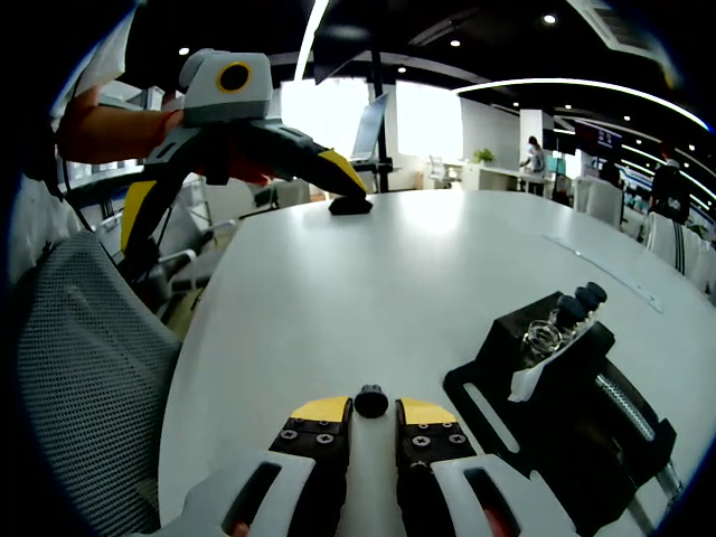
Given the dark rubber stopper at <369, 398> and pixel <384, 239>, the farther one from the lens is pixel <384, 239>.
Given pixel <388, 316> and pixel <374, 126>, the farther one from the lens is pixel <374, 126>.
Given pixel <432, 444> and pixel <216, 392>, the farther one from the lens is pixel <216, 392>.
